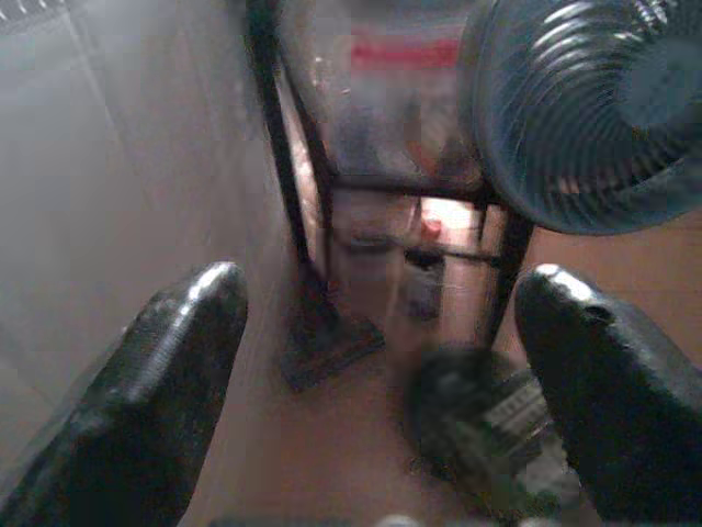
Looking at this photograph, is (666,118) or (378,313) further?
(378,313)

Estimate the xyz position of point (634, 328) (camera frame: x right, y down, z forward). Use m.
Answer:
(0.044, 0.010, 0.071)

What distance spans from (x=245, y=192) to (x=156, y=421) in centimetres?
62.4

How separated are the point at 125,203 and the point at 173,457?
36.0cm

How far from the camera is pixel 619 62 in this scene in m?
0.329

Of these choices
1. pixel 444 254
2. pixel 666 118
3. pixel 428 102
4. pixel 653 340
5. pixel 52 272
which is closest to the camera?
pixel 653 340

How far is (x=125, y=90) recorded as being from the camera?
0.371 m

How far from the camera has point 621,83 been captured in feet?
1.099

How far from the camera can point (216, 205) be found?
559mm

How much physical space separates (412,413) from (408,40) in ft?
2.040

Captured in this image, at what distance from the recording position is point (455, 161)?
0.654 m

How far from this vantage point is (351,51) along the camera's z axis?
23.08 inches

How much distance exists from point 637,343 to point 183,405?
70 millimetres

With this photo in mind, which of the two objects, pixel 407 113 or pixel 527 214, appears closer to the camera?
pixel 527 214

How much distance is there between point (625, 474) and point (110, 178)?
0.387 meters

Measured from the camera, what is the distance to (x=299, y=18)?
62.4 cm

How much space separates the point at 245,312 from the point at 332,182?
700 mm

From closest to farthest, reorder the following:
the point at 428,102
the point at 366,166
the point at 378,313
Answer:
the point at 428,102, the point at 366,166, the point at 378,313

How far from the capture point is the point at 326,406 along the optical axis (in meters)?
0.875

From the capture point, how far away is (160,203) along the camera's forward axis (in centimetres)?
43.2

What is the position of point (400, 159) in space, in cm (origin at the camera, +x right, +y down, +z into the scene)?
(7.1, -16.1, 69.4)

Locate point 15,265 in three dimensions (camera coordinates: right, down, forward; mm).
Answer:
(-209, 1, 276)

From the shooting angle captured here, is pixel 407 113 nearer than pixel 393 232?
Yes
